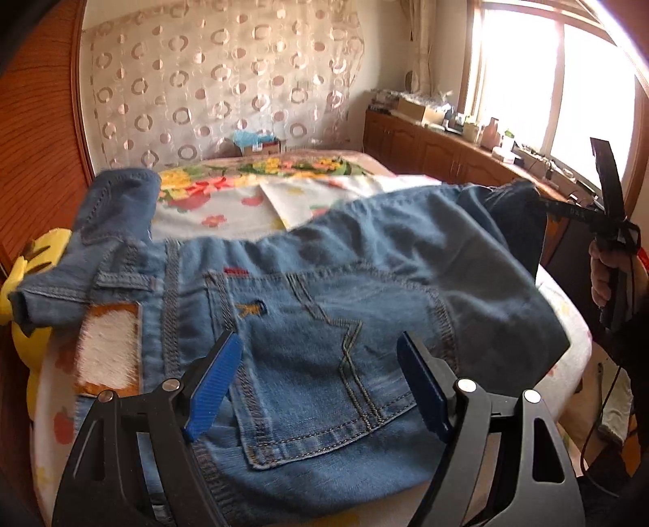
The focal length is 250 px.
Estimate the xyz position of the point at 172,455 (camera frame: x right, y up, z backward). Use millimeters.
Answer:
(-36, -45, -41)

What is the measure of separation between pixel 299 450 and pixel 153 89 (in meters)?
2.077

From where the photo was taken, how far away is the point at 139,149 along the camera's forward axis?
4.483ft

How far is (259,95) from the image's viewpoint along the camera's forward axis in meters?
1.502

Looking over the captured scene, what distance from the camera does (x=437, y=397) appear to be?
6.7 centimetres

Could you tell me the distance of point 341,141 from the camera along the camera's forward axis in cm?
193.4

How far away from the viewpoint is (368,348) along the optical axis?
15.2cm

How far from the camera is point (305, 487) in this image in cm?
8.9

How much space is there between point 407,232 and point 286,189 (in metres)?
0.205

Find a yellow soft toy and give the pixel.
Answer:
(34,348)

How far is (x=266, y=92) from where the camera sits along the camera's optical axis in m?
1.498

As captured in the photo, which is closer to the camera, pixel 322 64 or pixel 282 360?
pixel 282 360

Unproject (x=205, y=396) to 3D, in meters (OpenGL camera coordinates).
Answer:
(-0.039, -0.043, -0.072)

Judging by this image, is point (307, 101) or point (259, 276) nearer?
point (259, 276)

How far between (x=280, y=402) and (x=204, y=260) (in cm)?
12.9

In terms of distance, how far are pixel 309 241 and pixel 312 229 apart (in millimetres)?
19

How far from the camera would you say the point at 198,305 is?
157 millimetres
